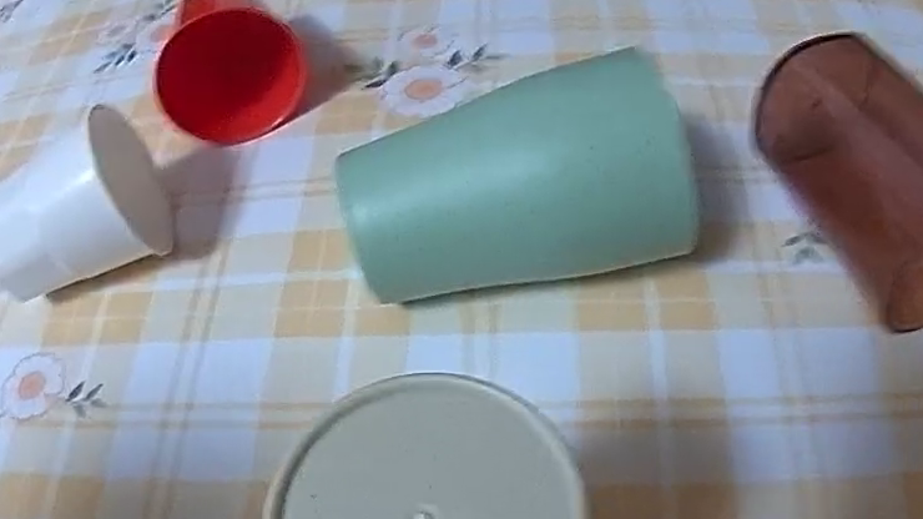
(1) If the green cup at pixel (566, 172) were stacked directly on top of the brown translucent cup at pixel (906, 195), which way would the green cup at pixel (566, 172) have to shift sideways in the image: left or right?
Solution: right
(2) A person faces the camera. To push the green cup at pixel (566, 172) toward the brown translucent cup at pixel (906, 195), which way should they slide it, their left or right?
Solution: left
